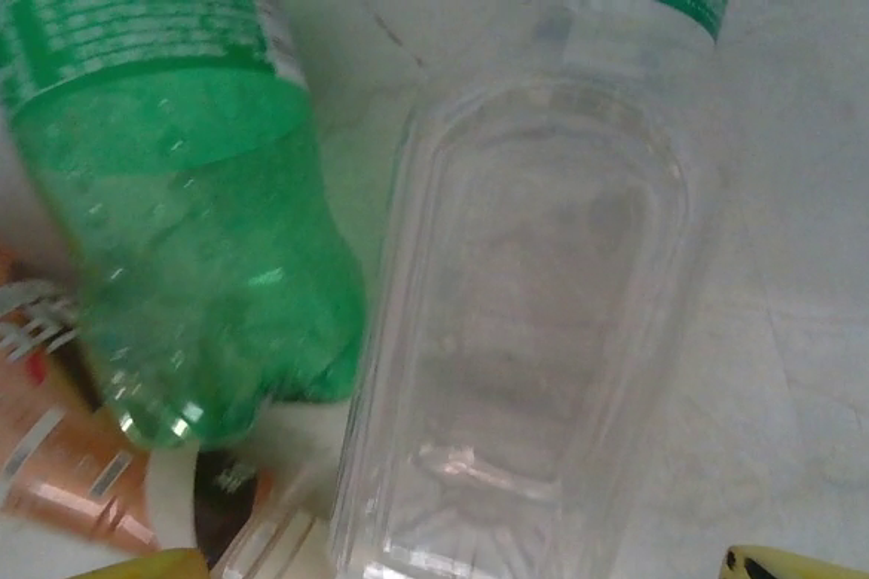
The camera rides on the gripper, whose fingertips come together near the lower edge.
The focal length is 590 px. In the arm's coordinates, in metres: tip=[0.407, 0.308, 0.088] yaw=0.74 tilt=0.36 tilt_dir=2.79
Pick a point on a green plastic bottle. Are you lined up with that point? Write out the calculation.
Green plastic bottle: at (158, 115)
Going straight down, the gripper lands at: (504, 449)
Offset right in the picture ≈ -0.056 m
Offset up in the picture ≈ 0.078 m
Picture right, in the arm's axes = (cos(yaw), sin(yaw)) = (cos(0.74), sin(0.74)) = (0.738, 0.674)
Picture up, in the arm's axes = (-sin(yaw), cos(yaw)) = (-0.674, 0.738)
Move = offset right · picture right + offset up · picture up = -0.056 · (0.738, 0.674) + 0.078 · (-0.674, 0.738) = (-0.094, 0.020) m
Goal = tip + move = (0.407, 0.308) + (-0.094, 0.020) = (0.313, 0.328) m
Distance to move = √((-0.094)² + 0.020²) = 0.096 m
Lined up (within 0.02 m)? 0.096 ≥ 0.02, so no
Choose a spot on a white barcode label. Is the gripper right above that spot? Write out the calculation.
White barcode label: at (274, 23)
Going straight down, the gripper lands at: (504, 449)
Offset right in the picture ≈ -0.042 m
Offset up in the picture ≈ 0.099 m
Picture right, in the arm's axes = (cos(yaw), sin(yaw)) = (cos(0.74), sin(0.74)) = (0.738, 0.674)
Picture up, in the arm's axes = (-sin(yaw), cos(yaw)) = (-0.674, 0.738)
Move = offset right · picture right + offset up · picture up = -0.042 · (0.738, 0.674) + 0.099 · (-0.674, 0.738) = (-0.098, 0.045) m
Goal = tip + move = (0.407, 0.308) + (-0.098, 0.045) = (0.309, 0.353) m
Distance to move = √((-0.098)² + 0.045²) = 0.108 m
Lined up (within 0.02 m)? 0.108 ≥ 0.02, so no
